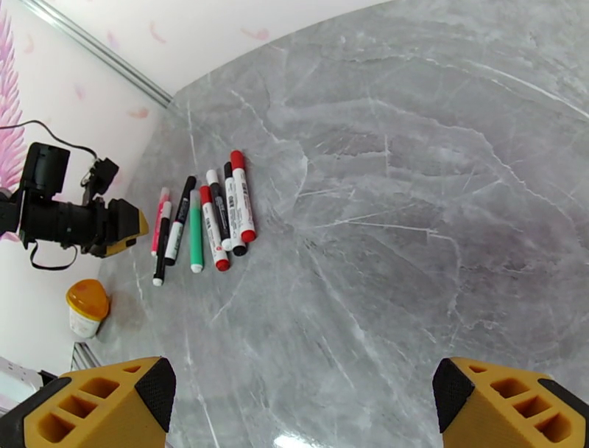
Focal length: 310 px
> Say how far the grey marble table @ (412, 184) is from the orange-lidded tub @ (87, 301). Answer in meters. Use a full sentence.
The estimated distance from the orange-lidded tub @ (87, 301) to the grey marble table @ (412, 184) is 0.579 m.
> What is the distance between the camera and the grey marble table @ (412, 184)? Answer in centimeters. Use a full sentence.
The distance from the camera to the grey marble table @ (412, 184) is 26.1 cm.
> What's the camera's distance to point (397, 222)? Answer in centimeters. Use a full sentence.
From the viewpoint of this photo, point (397, 222) is 25.6 cm away.
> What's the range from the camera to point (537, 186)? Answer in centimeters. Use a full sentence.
From the viewpoint of this photo, point (537, 186) is 19.2 cm away.
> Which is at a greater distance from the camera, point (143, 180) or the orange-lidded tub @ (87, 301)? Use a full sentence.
Of point (143, 180) and the orange-lidded tub @ (87, 301), the one with the larger depth is point (143, 180).
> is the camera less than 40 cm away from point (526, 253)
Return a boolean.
true
